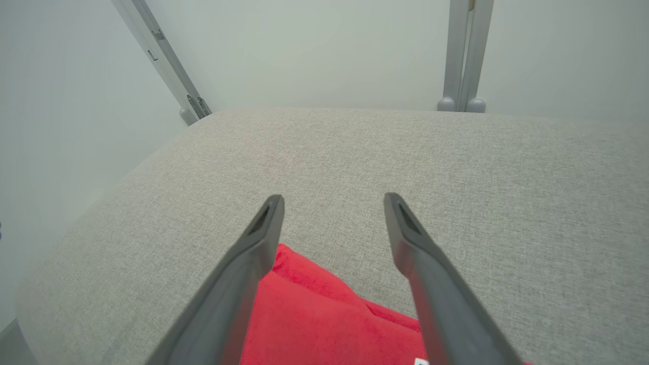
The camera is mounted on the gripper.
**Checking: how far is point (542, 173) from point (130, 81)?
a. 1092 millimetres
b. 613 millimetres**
a

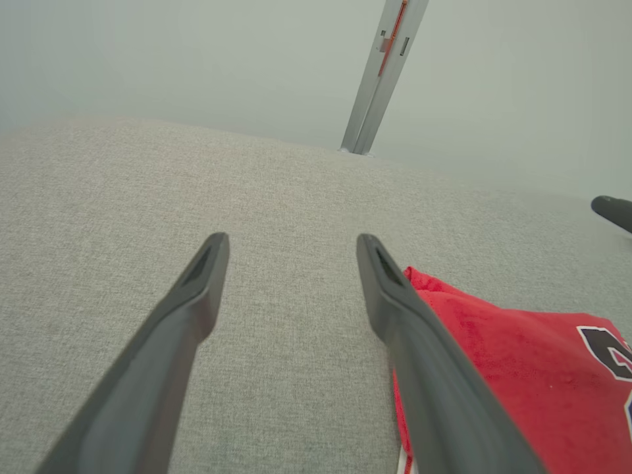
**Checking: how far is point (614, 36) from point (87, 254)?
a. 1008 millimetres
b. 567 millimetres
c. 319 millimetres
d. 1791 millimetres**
a

